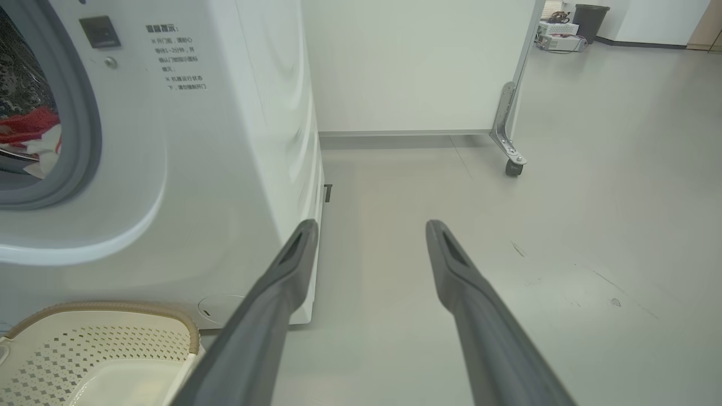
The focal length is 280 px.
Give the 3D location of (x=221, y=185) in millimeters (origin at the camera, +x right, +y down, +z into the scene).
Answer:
(-129, -15, 256)

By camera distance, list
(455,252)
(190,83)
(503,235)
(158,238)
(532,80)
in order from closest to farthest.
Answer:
(455,252), (190,83), (158,238), (503,235), (532,80)

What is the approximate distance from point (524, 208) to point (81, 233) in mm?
851

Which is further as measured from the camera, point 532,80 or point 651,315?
point 532,80

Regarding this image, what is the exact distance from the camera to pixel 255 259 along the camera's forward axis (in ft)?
1.089

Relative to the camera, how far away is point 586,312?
19.19 inches

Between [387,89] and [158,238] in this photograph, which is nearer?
[158,238]

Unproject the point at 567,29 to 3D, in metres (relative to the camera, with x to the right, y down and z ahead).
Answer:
(1.665, -1.388, 2.142)

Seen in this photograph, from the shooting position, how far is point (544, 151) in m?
0.922

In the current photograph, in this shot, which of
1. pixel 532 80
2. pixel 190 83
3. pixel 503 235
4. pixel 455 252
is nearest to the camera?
pixel 455 252

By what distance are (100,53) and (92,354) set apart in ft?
1.494

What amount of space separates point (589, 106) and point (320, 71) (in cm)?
124.4

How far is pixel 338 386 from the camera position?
0.404 metres

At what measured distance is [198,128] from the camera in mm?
218

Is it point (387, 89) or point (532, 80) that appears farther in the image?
point (532, 80)

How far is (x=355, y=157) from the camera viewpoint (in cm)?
90.5

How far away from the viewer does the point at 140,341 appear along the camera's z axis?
39.2cm

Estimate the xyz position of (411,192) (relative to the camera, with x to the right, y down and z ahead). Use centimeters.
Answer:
(14.1, -2.5, 76.3)

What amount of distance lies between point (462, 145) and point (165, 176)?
90.5 centimetres

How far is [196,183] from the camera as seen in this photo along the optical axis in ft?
0.832

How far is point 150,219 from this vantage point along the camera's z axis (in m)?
0.283

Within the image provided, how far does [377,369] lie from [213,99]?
0.421 m

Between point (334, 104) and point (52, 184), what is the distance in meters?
0.672
